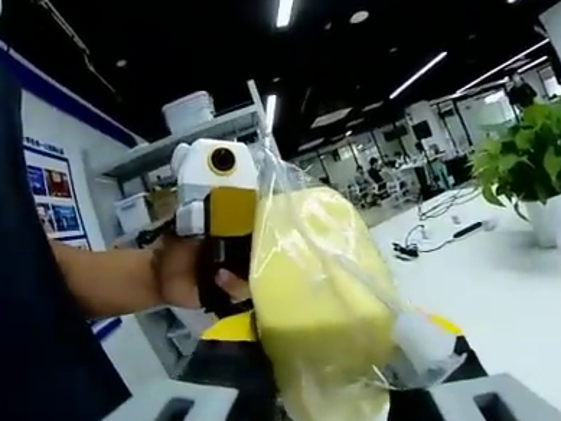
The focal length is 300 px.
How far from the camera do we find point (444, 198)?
1.489m

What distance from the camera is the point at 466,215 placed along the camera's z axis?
1023 millimetres

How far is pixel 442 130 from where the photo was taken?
5.049 meters

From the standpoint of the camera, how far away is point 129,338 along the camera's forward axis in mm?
1985

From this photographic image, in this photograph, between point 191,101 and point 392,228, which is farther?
point 191,101

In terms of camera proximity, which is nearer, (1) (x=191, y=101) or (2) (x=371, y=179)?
(1) (x=191, y=101)

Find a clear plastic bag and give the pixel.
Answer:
(316, 315)

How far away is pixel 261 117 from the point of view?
213.9 centimetres

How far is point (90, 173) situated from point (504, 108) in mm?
6180

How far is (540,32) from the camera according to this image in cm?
310.7

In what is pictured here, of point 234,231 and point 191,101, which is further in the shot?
point 191,101

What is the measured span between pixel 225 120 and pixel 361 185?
13.404ft

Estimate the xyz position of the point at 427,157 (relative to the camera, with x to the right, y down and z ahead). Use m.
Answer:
(2.651, -0.932, 4.993)

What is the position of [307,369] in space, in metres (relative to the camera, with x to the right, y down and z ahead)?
(0.006, 0.047, 0.081)

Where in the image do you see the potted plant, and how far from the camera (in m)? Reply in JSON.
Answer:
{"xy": [547, 160], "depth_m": 0.374}

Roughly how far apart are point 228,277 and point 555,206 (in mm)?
611

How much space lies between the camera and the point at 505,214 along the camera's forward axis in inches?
32.55

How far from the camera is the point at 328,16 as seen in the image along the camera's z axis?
2825 mm
